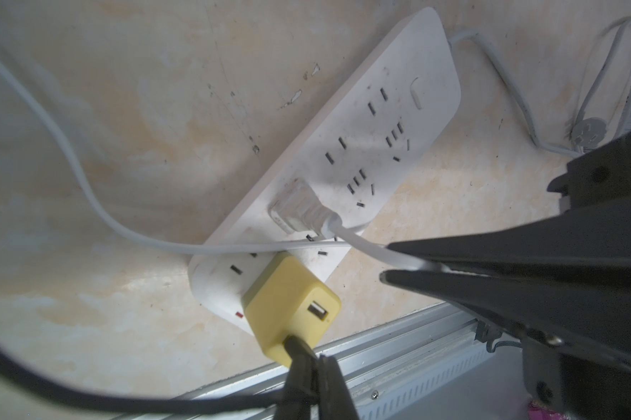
| Wrist-cam up/down from the gripper's centerline toward the white power strip at [382, 122] | Up. |
| end effector tip to the yellow USB adapter at [290, 303] distance | 1.2 in. |
| forward distance from fingertips along the gripper's pointing direction to the white power strip at [382, 122] | 4.3 in. |
| the white power strip at [382, 122] left-right relation to gripper | Right. |
